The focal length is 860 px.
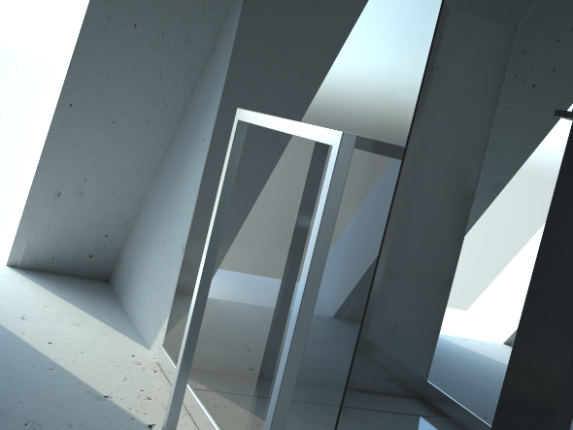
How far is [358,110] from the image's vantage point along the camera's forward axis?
5.90 ft

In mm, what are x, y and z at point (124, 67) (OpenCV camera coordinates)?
(-556, -508, 2922)

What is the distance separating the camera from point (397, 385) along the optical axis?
10.3 feet

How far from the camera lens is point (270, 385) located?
1.96 metres

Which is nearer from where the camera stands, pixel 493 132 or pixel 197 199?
pixel 197 199

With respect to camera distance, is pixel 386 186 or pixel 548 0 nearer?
pixel 386 186

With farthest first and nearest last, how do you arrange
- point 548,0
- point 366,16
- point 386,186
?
point 548,0 > point 366,16 > point 386,186

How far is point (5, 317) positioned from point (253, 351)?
1.16 meters

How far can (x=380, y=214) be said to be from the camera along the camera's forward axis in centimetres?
164

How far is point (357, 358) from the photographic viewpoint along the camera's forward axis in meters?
3.07

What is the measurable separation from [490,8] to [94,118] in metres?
1.44

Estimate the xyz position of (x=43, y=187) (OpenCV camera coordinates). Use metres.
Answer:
(-0.94, -0.10, 3.28)

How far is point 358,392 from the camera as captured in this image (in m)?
3.08

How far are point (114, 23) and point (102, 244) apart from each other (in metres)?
1.09

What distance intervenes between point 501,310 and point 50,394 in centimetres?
146

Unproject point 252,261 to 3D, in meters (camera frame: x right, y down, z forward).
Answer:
(-0.09, 0.12, 2.20)

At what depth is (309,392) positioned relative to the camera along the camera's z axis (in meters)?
1.78

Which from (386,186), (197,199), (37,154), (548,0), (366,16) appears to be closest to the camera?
(386,186)

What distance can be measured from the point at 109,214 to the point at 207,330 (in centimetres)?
117

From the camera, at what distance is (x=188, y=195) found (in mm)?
2835

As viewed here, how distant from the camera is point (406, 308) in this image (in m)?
3.10

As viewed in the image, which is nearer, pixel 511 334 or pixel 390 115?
pixel 390 115

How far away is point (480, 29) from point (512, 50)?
0.49 feet
